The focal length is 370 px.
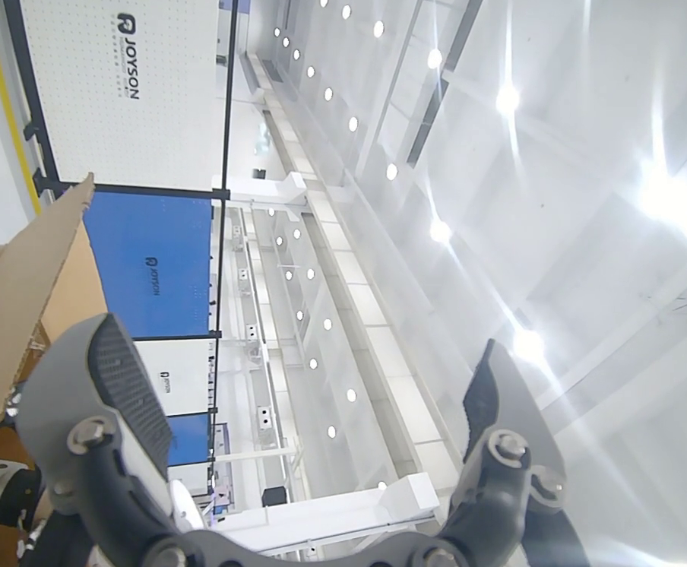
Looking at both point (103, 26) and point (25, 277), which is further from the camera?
point (103, 26)

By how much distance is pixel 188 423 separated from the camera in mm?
4181

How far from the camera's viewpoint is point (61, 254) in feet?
0.72

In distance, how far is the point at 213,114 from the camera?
216.6 cm

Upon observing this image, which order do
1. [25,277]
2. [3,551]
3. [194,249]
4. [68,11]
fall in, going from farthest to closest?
[194,249]
[68,11]
[3,551]
[25,277]

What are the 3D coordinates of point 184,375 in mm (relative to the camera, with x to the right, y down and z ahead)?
(-1650, 946, 3567)

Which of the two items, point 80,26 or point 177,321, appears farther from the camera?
point 177,321

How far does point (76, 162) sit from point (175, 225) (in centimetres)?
69.1

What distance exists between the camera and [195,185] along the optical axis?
2390 mm

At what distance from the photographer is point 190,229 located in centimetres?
257.4

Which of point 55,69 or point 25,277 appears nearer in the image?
point 25,277

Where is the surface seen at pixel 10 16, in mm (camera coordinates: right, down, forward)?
(-1583, -1294, 1592)

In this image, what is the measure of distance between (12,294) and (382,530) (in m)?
7.72

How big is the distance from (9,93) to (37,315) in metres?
2.40

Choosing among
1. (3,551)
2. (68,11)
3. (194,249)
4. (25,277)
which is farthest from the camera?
(194,249)

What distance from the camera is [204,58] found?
1.98 meters

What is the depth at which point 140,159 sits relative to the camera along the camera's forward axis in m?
2.19

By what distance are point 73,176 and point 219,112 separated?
0.98 m

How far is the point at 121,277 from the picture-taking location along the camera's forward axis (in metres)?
2.64

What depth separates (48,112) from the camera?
1.88 m

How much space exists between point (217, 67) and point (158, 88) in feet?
1.26

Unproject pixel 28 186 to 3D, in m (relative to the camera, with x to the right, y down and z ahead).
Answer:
(-1.814, -0.576, 1.933)

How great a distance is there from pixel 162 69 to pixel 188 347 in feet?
7.53
